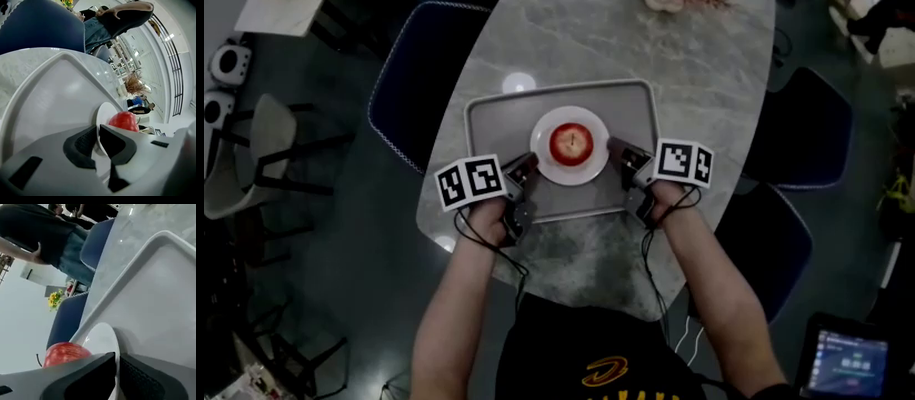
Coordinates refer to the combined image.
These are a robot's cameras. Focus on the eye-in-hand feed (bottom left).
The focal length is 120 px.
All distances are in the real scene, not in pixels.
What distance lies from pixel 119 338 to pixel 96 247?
49.9 centimetres

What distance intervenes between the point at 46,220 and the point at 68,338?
28.71 inches

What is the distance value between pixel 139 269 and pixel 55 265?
0.752 meters

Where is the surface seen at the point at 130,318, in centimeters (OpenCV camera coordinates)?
(4.2, 2.2, 14.9)

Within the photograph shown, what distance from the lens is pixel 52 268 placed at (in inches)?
161.79

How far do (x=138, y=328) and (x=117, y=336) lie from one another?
0.042m

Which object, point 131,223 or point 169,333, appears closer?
point 169,333

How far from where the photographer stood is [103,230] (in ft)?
1.843

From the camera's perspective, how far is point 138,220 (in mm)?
269

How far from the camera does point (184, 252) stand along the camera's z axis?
8.7 cm

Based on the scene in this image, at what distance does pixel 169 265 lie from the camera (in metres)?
0.107

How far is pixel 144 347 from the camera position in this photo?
4.43 inches

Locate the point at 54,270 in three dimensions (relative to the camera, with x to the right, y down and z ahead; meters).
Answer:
(-1.568, -1.112, 4.111)

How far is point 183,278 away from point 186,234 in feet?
0.258

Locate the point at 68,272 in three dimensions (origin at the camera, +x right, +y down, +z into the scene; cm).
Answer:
(-20.6, -20.1, 81.0)

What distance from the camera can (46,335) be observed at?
2525 mm

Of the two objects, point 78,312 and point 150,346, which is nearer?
point 150,346

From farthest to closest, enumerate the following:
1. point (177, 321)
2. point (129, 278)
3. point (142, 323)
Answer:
1. point (129, 278)
2. point (142, 323)
3. point (177, 321)

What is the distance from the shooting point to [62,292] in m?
1.141

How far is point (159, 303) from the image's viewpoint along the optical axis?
109 millimetres

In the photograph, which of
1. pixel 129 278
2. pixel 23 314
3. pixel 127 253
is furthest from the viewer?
pixel 23 314

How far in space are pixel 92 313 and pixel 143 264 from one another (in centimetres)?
13.7
